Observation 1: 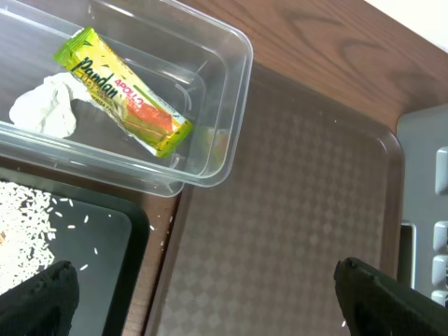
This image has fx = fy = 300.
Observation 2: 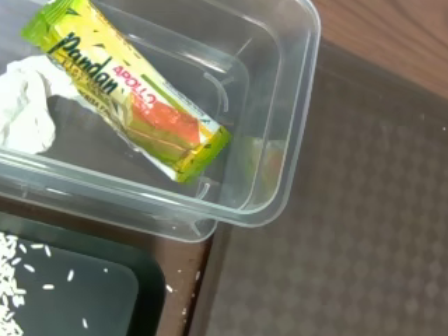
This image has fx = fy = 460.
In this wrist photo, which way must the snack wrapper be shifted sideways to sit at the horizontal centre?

right

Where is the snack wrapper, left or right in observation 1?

left

